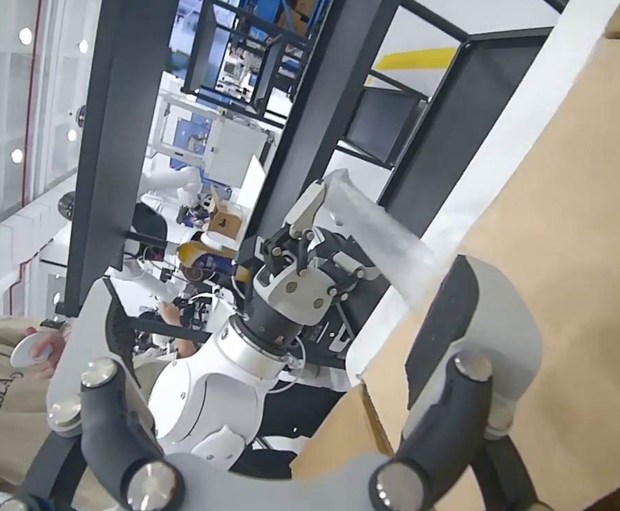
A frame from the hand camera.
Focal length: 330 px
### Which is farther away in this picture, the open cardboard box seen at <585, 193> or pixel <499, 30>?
pixel <499, 30>

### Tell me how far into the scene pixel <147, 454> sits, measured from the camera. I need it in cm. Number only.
6

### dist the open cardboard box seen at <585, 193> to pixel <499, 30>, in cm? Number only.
147

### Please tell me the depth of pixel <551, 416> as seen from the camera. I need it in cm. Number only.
13

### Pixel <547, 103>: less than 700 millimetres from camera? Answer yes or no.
Yes.

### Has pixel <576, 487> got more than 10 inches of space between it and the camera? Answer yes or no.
No.

